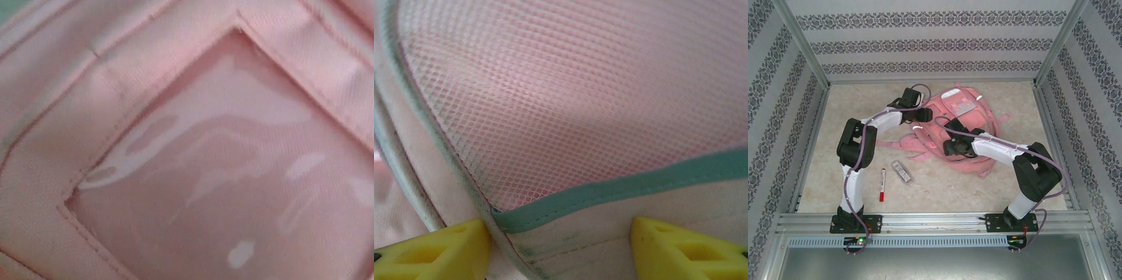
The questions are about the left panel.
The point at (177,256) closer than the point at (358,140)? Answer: Yes.
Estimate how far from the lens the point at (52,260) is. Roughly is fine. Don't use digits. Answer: Four inches.
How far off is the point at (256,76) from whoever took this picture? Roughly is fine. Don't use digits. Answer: Five inches.
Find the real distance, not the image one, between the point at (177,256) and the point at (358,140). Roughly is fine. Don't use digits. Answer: Three inches.
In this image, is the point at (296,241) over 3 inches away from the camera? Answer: Yes.
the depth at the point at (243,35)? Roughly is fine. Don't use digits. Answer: Five inches.
